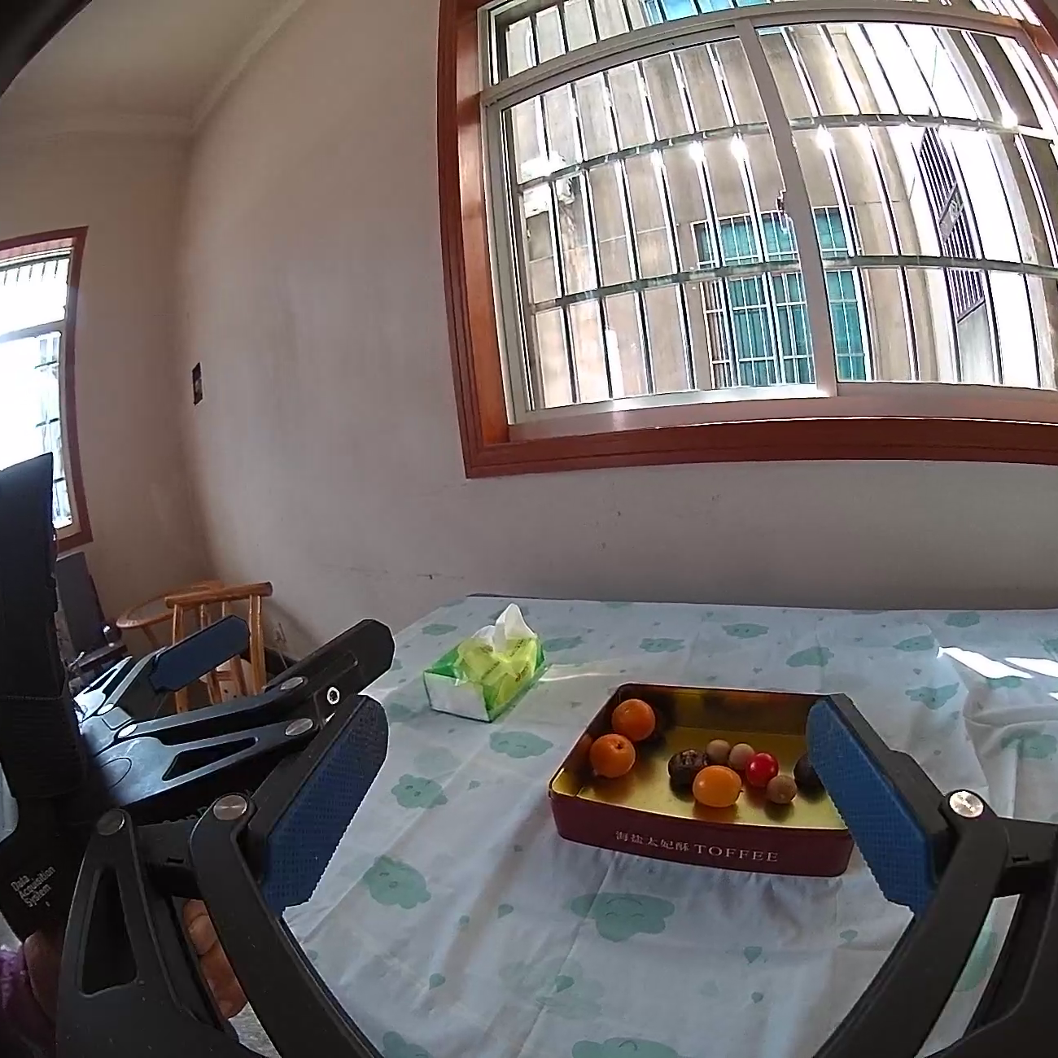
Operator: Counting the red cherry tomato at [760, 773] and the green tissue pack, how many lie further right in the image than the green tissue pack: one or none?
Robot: one
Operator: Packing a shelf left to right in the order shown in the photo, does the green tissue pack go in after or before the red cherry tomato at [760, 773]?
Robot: before
